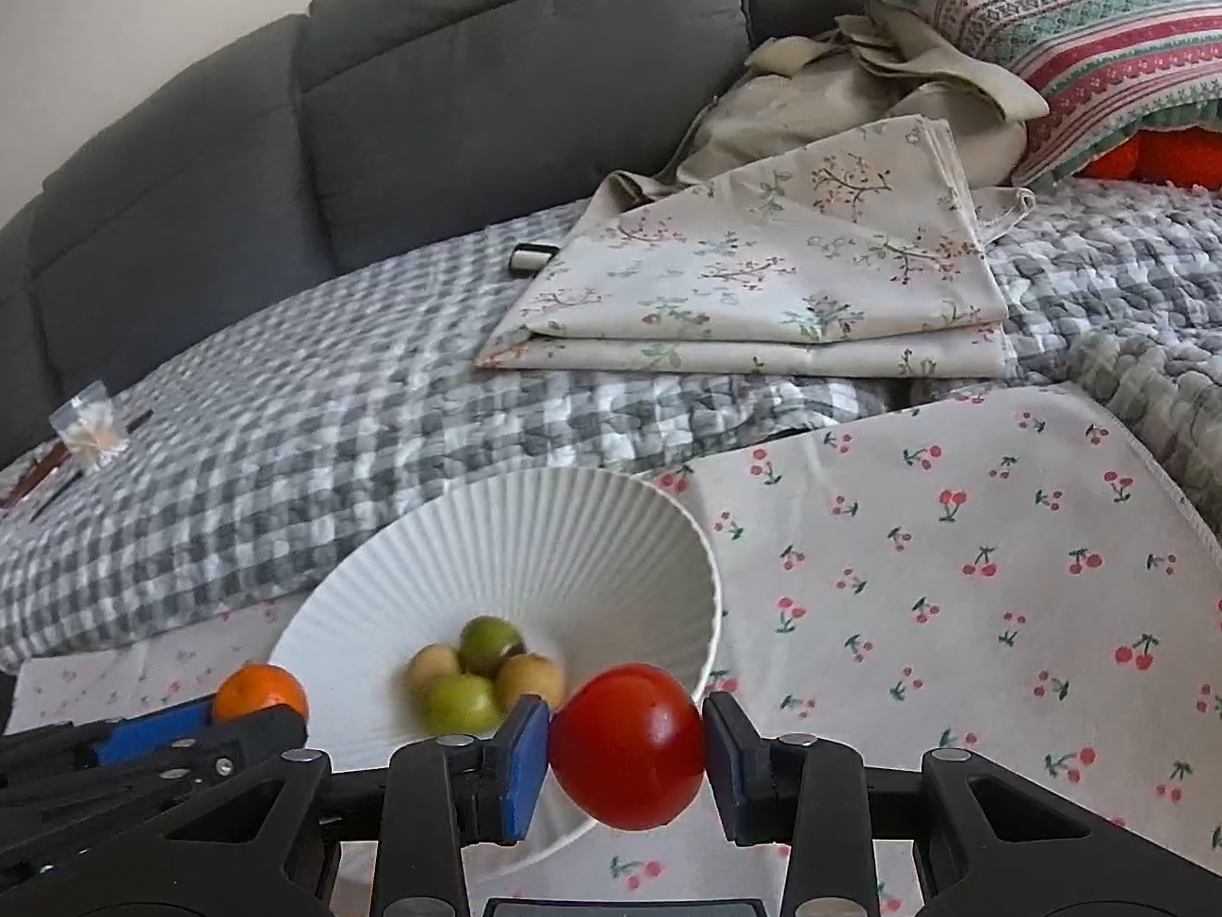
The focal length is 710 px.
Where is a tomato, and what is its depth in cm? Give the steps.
Position in the image: (627, 737)
Endpoints: (574, 800), (689, 698)
Apparent span = √((689 - 574)² + (800 - 698)²) = 154 px
Actual span ≈ 3.0 cm
Depth = focal length · actual span / apparent span = 710 · 3.0 / 154 = 13.8 cm
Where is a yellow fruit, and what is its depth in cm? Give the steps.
Position in the image: (523, 673)
Endpoints: (494, 683), (564, 681)
Apparent span = √((564 - 494)² + (683 - 681)²) = 70 px
Actual span ≈ 2.8 cm
Depth = focal length · actual span / apparent span = 710 · 2.8 / 70 = 28.4 cm
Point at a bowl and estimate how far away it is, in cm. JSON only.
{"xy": [602, 571], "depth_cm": 31.2}
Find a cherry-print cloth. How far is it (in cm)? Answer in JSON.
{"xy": [989, 575], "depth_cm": 25.6}
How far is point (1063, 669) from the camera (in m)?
0.215
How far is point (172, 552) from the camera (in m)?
0.419
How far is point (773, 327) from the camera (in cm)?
36.4
